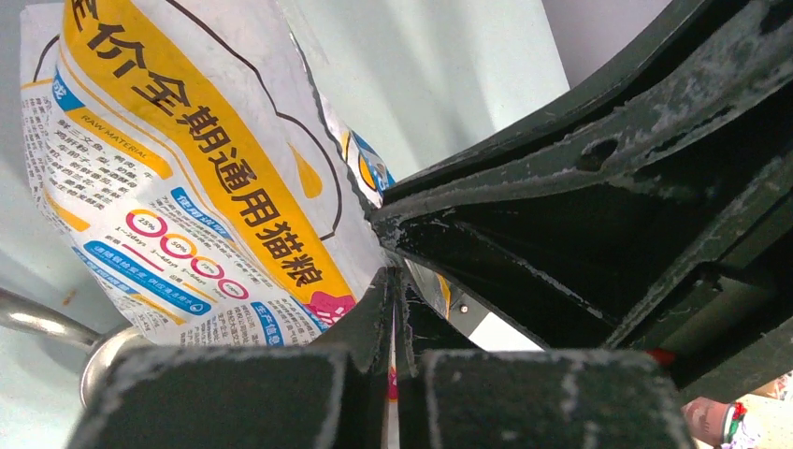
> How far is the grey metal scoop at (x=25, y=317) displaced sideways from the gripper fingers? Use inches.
Left: 9.4in
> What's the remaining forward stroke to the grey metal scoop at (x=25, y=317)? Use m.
0.039m
